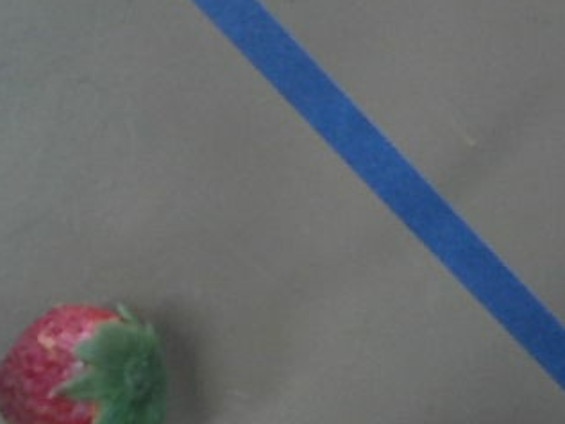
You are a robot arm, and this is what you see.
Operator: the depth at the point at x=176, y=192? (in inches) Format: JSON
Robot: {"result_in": 6.9}
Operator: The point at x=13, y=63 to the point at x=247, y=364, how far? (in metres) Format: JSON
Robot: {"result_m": 0.080}
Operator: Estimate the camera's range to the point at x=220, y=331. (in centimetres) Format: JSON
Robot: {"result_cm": 17.9}
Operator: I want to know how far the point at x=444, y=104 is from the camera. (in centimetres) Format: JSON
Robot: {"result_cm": 18.4}
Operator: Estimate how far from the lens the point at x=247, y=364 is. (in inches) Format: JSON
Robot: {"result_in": 7.1}
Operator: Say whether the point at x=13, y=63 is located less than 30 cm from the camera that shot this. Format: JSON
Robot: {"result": true}
